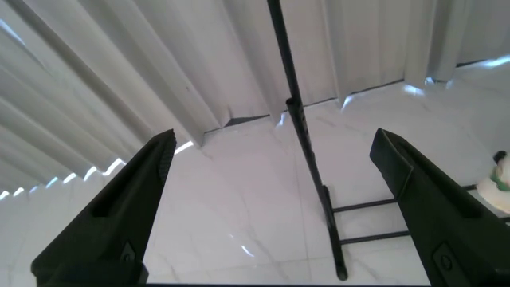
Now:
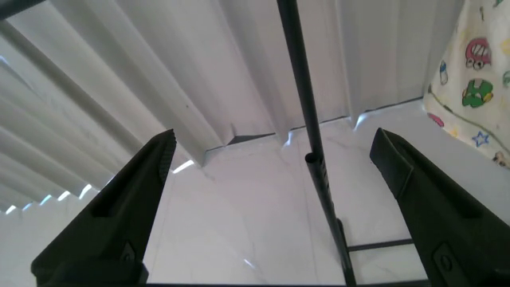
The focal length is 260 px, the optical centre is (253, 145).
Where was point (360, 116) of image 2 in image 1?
[347, 98]
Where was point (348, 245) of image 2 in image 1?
[333, 207]
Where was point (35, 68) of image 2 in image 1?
[49, 49]
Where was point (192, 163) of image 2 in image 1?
[192, 144]
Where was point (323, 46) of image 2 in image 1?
[310, 31]
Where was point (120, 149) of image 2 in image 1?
[125, 129]
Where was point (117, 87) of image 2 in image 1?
[123, 68]
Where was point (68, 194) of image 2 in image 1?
[73, 176]
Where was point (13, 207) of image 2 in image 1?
[21, 189]
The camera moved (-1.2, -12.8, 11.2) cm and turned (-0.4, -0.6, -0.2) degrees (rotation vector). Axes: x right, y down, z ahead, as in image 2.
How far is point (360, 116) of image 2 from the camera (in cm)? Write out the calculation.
Same point in image 1: (347, 98)
Lens distortion: small
With the camera's turn undone = (347, 98) rotated by (0.4, 0.6, 0.2) degrees = (350, 96)
Disparity in y = 96 − 116 = -20 px
Pixels from centre = 96 − 145 = -49 px
Depth = (focal length × move down − pixels from centre × move ahead) ÷ disparity = (260 × (-12.8) − (-49) × 11.2) ÷ (-20) = (-3328 − (-548.8)) ÷ (-20) = -2779.2 ÷ (-20) = 139.0 cm
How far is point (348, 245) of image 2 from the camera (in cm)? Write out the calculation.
Same point in image 1: (333, 207)
Lens distortion: small
With the camera's turn undone = (333, 207) rotated by (0.4, 0.6, 0.2) degrees = (336, 206)
Disparity in y = 206 − 245 = -39 px
Pixels from centre = 206 − 145 = 61 px
Depth = (focal length × move down − pixels from centre × move ahead) ÷ disparity = (260 × (-12.8) − 61 × 11.2) ÷ (-39) = (-3328 − 683.2) ÷ (-39) = -4011.2 ÷ (-39) = 102.9 cm
